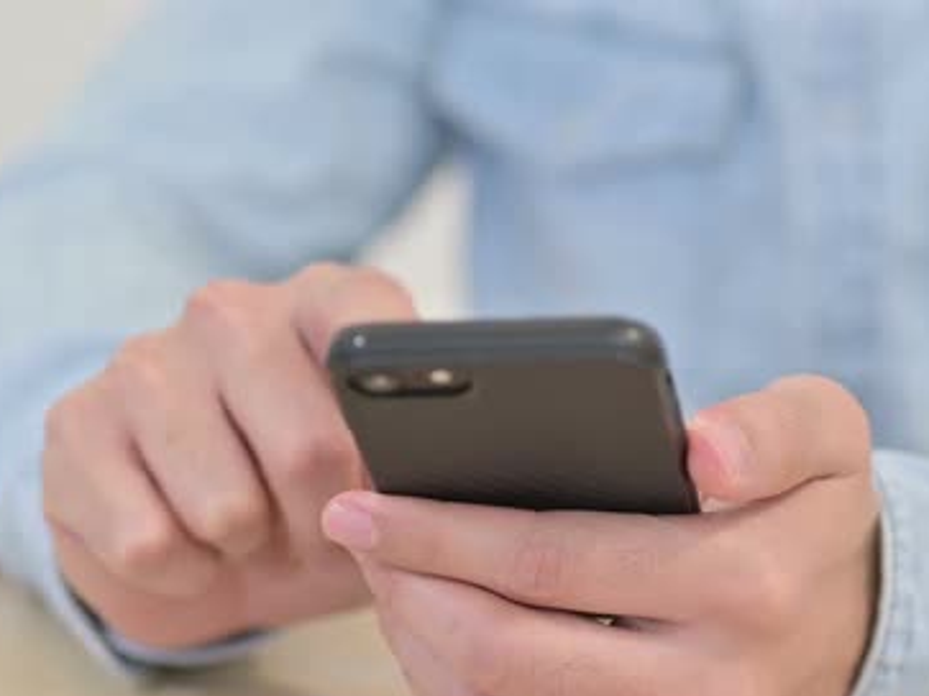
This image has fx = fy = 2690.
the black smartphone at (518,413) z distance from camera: 55 cm
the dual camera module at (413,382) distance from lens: 55 cm
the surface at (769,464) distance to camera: 57 cm
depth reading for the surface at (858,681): 63 cm
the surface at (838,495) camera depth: 60 cm
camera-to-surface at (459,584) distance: 59 cm
